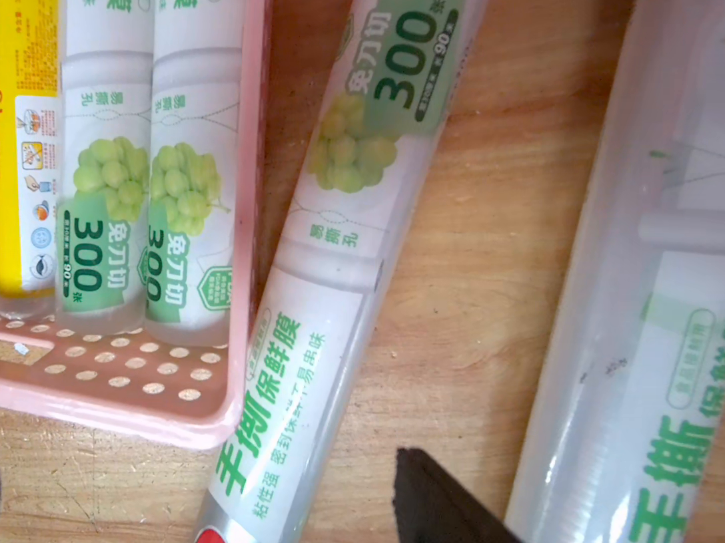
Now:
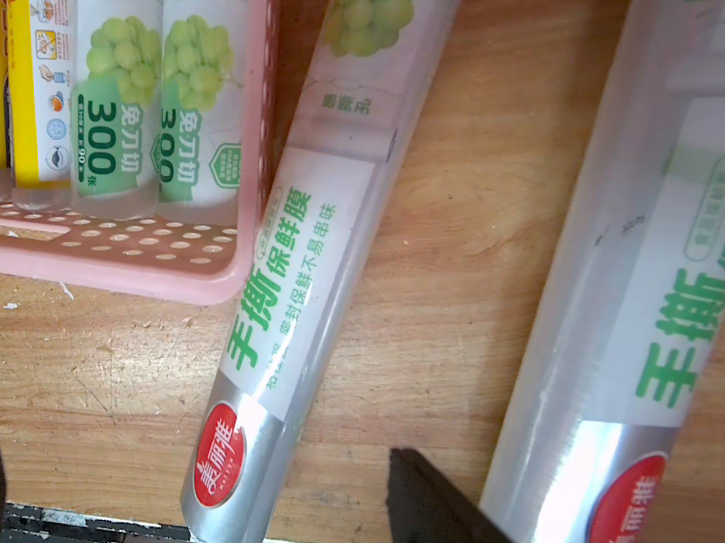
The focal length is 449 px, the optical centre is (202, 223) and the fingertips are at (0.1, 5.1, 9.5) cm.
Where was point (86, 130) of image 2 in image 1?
[72, 246]
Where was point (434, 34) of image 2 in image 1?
[416, 172]
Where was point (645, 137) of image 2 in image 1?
[622, 281]
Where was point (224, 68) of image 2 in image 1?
[212, 194]
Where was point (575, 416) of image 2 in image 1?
out of view
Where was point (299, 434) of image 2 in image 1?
out of view
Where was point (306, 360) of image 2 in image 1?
[298, 488]
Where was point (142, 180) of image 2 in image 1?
[128, 295]
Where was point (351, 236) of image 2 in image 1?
[340, 364]
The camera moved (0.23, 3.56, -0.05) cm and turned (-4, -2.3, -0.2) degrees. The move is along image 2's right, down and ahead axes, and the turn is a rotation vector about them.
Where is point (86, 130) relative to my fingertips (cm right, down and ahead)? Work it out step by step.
In image 1: (72, 246)
Lens distortion: small, but non-square pixels can throw off triangulation
Depth by eye ≈ 20.7 cm
Right of the camera ≈ -5.3 cm
Down from the camera ≈ -4.0 cm
Offset = (right, down, depth) − fingertips = (-5.3, -4.0, 20.7) − (0.1, 5.1, 9.5) = (-5.4, -9.1, 11.2) cm
If I closed now, would that point be between the fingertips? no
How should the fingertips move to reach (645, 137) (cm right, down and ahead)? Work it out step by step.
In image 1: (622, 281)
Lens distortion: small, but non-square pixels can throw off triangulation
Depth by eye ≈ 15.0 cm
Right of the camera ≈ 14.9 cm
Down from the camera ≈ -2.7 cm
Offset = (right, down, depth) − fingertips = (14.9, -2.7, 15.0) − (0.1, 5.1, 9.5) = (14.8, -7.8, 5.5) cm
If I closed now, would that point be between the fingertips? no
